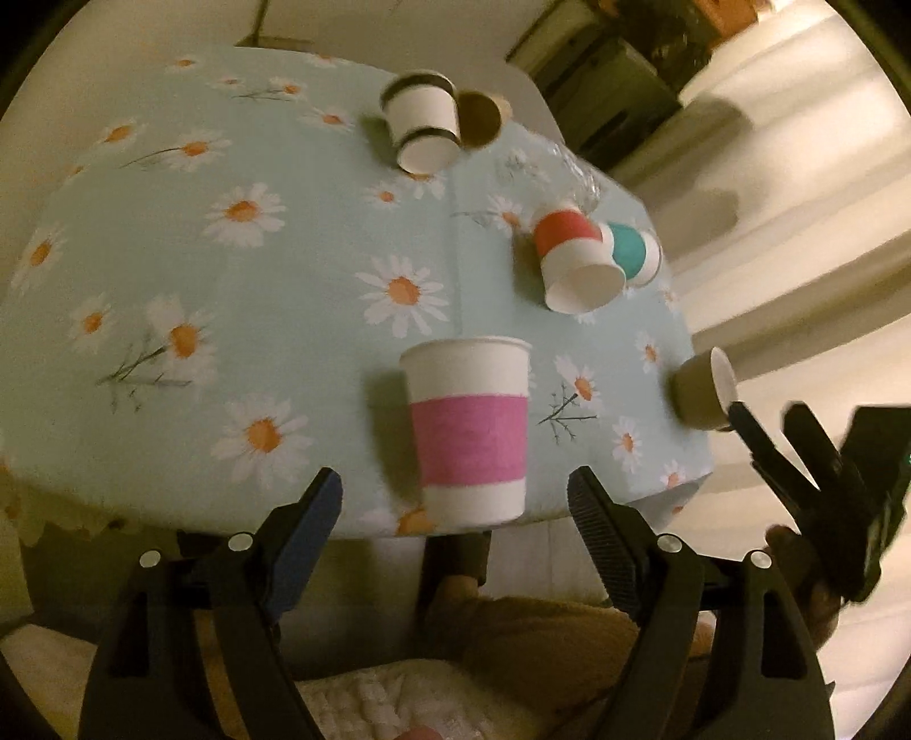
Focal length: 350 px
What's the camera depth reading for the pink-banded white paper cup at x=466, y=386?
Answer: about 16.5 cm
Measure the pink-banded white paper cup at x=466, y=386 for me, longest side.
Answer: about 9.1 cm
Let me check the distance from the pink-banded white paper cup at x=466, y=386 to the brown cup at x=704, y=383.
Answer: about 32.4 cm
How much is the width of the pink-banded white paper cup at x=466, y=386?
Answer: about 5.8 cm
